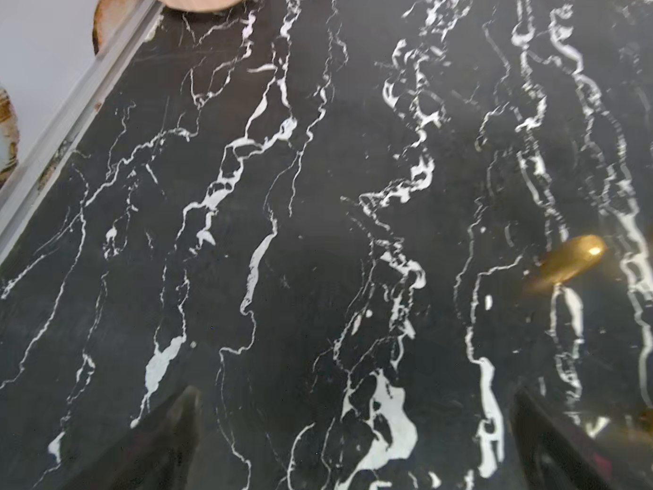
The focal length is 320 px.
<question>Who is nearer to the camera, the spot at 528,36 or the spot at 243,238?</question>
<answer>the spot at 243,238</answer>
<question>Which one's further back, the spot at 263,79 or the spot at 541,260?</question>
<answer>the spot at 263,79</answer>
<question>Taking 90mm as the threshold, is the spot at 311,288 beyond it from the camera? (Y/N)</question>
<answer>Y</answer>
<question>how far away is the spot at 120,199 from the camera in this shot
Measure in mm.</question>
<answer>223mm</answer>
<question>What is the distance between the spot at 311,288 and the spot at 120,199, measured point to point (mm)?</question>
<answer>138mm</answer>
